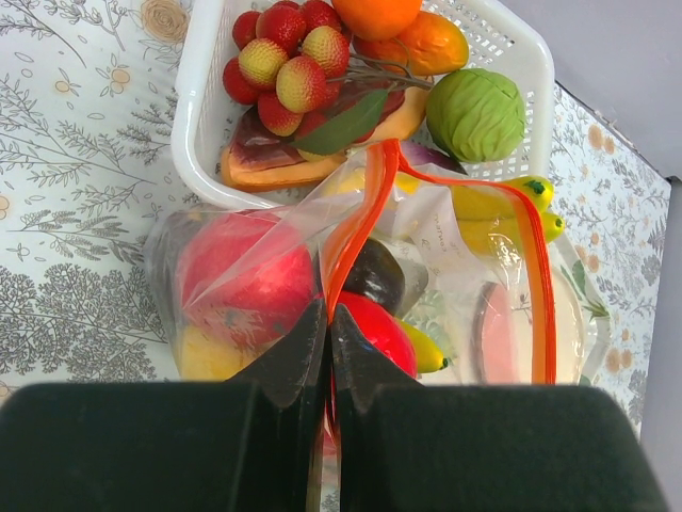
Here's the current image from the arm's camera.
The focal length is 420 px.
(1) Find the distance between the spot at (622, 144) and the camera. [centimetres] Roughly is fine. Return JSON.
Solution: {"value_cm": 70}
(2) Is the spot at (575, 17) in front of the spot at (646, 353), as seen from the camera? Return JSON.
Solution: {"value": true}
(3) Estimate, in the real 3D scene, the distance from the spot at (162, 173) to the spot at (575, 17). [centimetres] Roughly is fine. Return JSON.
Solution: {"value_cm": 56}
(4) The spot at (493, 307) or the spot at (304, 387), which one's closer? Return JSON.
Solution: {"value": "spot at (304, 387)"}
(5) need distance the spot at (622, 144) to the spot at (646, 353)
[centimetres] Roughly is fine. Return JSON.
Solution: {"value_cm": 36}
